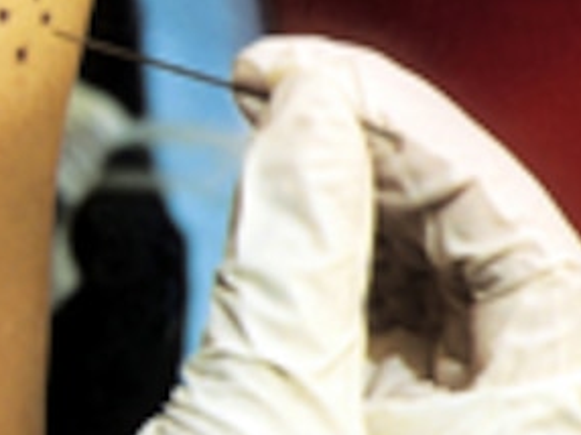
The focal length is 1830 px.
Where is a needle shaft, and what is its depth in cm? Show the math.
Location: (159, 64)
Opposite edges: (53, 31), (269, 96)
Size in pixels = sqrt((269 - 53)^2 + (96 - 31)^2) = 226 px
Real size ≈ 3.7 cm
Depth = focal length * real size / size in pixels = 1830 * 3.7 / 226 = 30.0 cm
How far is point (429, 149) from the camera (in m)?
0.281
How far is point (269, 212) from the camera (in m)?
0.274
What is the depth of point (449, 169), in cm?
28.1
